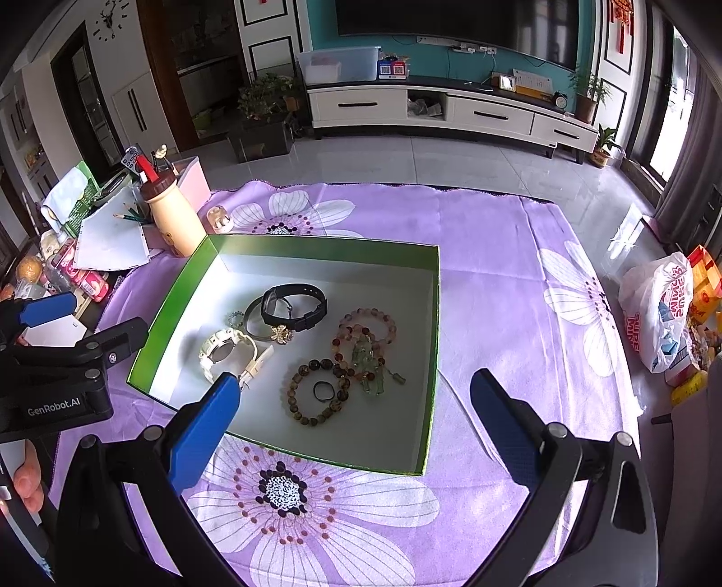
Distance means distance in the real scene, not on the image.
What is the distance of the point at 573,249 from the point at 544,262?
85 millimetres

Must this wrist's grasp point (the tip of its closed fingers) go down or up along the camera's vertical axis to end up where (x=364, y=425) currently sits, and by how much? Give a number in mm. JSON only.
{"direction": "down", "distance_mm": 82}

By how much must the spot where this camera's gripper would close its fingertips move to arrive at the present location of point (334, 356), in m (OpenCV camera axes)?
(-0.024, 0.026, 0.143)

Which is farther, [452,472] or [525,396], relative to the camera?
[525,396]

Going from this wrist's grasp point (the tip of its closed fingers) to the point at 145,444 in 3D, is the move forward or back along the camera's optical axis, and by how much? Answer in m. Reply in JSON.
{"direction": "back", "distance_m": 0.074}

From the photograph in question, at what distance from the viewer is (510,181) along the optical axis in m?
1.265

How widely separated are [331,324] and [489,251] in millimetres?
236

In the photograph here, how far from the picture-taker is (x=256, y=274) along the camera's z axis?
0.351 m

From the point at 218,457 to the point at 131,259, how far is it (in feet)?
1.125

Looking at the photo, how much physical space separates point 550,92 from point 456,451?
2250 millimetres

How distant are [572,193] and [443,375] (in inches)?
67.44

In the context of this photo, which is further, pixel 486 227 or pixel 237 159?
pixel 237 159

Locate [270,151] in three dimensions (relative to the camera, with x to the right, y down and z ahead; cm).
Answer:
(-55.1, -90.2, 153.3)

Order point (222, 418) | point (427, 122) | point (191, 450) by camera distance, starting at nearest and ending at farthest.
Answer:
point (191, 450)
point (222, 418)
point (427, 122)

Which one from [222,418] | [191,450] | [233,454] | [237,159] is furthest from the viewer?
[237,159]

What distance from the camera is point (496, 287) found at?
315 millimetres

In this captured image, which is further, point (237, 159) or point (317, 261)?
point (237, 159)

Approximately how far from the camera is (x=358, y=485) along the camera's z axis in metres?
0.201

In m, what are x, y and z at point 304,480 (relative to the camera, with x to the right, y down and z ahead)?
(-0.047, 0.167, 0.205)

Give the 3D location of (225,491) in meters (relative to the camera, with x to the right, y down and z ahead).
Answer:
(-0.127, 0.191, 0.195)

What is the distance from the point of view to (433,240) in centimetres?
37.0

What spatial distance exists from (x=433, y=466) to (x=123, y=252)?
0.527 meters

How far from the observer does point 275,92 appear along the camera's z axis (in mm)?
1422

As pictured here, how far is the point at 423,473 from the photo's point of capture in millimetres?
143

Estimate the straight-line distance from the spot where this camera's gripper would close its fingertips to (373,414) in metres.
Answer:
0.132

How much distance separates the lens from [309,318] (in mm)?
283

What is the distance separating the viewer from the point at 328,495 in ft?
0.645
